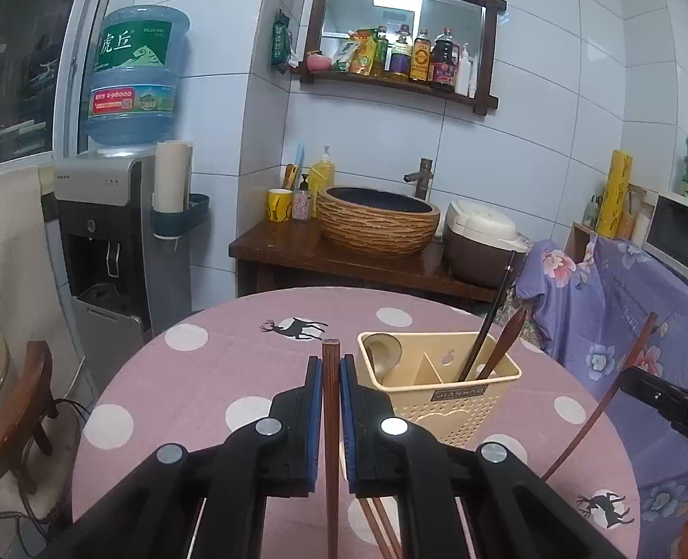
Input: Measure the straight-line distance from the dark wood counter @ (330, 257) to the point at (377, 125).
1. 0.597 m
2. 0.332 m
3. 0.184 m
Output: 1
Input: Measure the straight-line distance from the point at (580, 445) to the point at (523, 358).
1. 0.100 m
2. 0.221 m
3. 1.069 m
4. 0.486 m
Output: 2
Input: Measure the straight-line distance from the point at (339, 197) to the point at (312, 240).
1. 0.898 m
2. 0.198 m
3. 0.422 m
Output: 2
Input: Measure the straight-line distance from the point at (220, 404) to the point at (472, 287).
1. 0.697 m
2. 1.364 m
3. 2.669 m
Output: 1
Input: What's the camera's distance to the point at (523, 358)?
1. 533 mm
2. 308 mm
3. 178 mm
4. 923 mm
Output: 1
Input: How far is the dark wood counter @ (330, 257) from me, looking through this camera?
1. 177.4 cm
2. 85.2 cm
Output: 2
